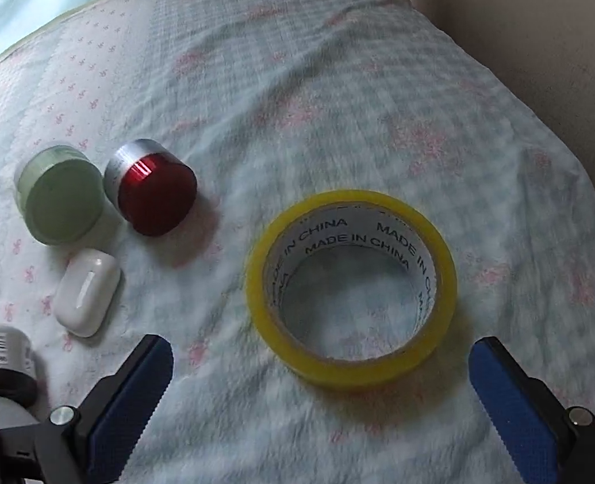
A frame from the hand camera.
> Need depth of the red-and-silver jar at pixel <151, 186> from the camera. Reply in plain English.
I'd estimate 196 mm.
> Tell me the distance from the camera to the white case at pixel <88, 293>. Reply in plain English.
Estimated at 194 mm.
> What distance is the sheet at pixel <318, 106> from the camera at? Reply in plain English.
Its depth is about 256 mm.
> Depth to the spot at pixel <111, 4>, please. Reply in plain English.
Somewhere near 445 mm.
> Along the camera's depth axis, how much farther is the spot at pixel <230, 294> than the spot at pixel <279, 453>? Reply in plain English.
Estimated 47 mm.
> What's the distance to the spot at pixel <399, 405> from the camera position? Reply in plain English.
Close to 154 mm.
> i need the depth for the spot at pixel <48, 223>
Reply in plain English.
It's about 204 mm away.
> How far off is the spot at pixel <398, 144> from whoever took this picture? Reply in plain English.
Looks like 232 mm.
